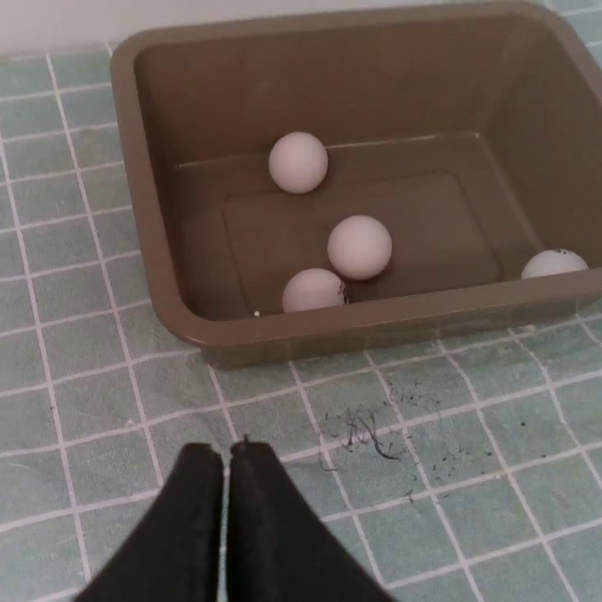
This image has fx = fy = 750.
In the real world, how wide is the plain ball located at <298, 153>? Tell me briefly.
roughly 3.9 centimetres
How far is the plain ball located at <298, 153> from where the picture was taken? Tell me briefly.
It's roughly 50.4 centimetres from the lens.
